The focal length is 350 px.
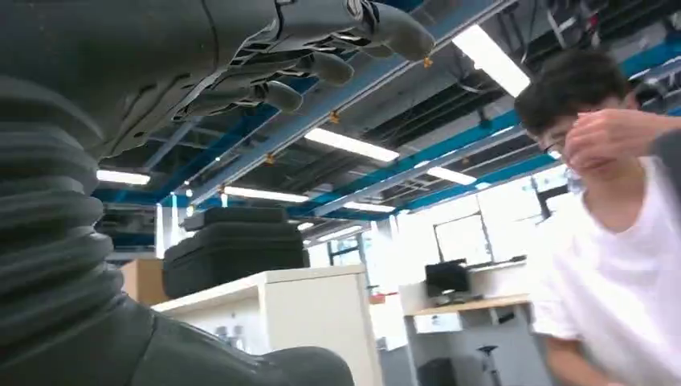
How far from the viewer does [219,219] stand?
2.096ft

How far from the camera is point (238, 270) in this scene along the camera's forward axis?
628 millimetres

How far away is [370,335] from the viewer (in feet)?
1.933
